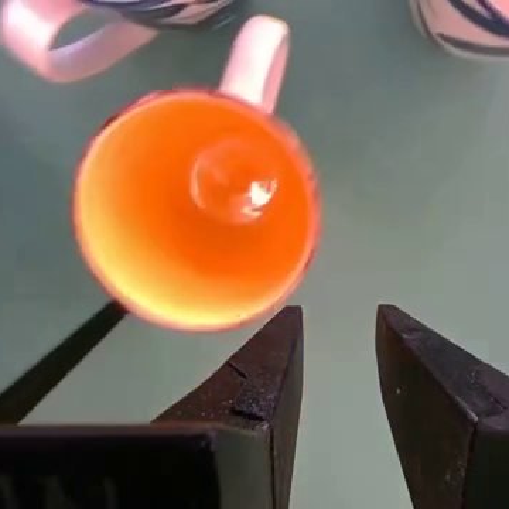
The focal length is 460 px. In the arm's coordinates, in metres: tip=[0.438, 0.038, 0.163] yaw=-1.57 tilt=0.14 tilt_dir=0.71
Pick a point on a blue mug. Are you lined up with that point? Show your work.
Blue mug: pixel (33, 21)
Where the gripper would land: (350, 218)
Gap right in the image ≈ -0.104 m
Gap up in the image ≈ 0.081 m
Image right, in the arm's axes = (cos(yaw), sin(yaw)) = (cos(-1.57), sin(-1.57)) = (0.001, -1.000)
Image up, in the arm's axes = (-sin(yaw), cos(yaw)) = (1.000, 0.001)
Move = gap right × image right + gap up × image up = -0.104 × (0.001, -1.000) + 0.081 × (1.000, 0.001) = (0.081, 0.104) m
Goal = tip + move = (0.438, 0.038) + (0.081, 0.104) = (0.519, 0.142) m
Length of the move = √(0.081² + 0.104²) = 0.132 m
Lined up (within 0.02 m)? 0.132 ≥ 0.02, so no
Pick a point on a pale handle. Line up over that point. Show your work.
Pale handle: pixel (86, 55)
Where the gripper would land: (350, 218)
Gap right in the image ≈ -0.100 m
Gap up in the image ≈ 0.074 m
Image right, in the arm's axes = (cos(yaw), sin(yaw)) = (cos(-1.57), sin(-1.57)) = (0.001, -1.000)
Image up, in the arm's axes = (-sin(yaw), cos(yaw)) = (1.000, 0.001)
Move = gap right × image right + gap up × image up = -0.100 × (0.001, -1.000) + 0.074 × (1.000, 0.001) = (0.074, 0.100) m
Goal = tip + move = (0.438, 0.038) + (0.074, 0.100) = (0.512, 0.138) m
Length of the move = √(0.074² + 0.100²) = 0.124 m
Lined up to begin with (within 0.02 m)? 0.124 ≥ 0.02, so no
